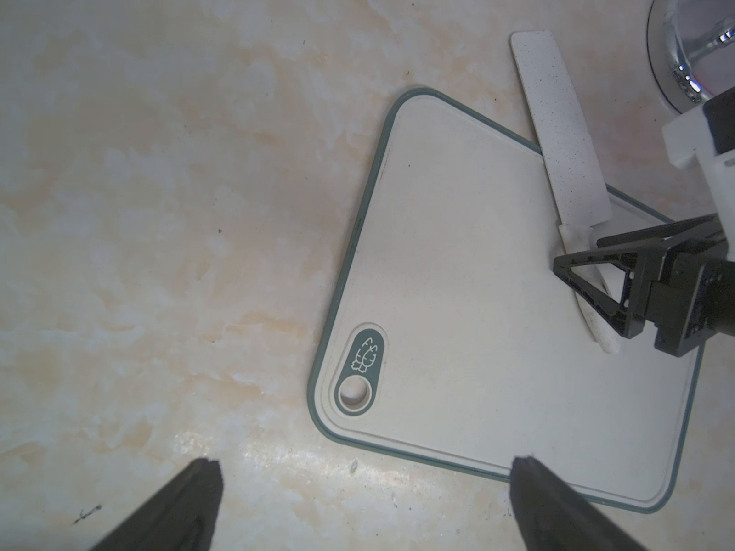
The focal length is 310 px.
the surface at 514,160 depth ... 29 cm.
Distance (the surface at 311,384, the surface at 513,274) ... 20 cm.
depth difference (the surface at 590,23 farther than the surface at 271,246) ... 10 cm.
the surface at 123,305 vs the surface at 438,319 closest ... The surface at 123,305.
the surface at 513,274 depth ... 29 cm.
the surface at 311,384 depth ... 23 cm.
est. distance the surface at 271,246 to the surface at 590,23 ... 38 cm.
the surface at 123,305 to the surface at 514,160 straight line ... 33 cm.
